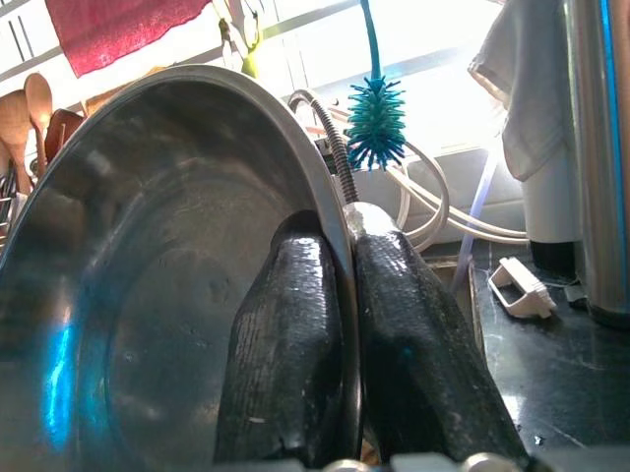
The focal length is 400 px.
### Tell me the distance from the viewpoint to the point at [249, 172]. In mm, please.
Somewhere near 143 millimeters.

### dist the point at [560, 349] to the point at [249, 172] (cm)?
The distance is about 26.4 centimeters.

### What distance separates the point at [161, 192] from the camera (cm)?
About 17.1 centimeters.

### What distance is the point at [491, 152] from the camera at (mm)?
Maybe 474 millimeters.

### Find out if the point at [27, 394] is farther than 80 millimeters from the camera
yep

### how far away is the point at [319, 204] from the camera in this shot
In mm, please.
Close to 82 millimeters.

